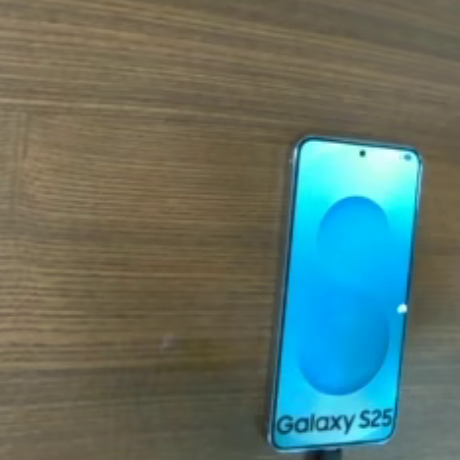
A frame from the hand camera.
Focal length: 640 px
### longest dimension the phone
around 14.5 centimeters

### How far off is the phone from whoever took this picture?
around 30.1 centimeters

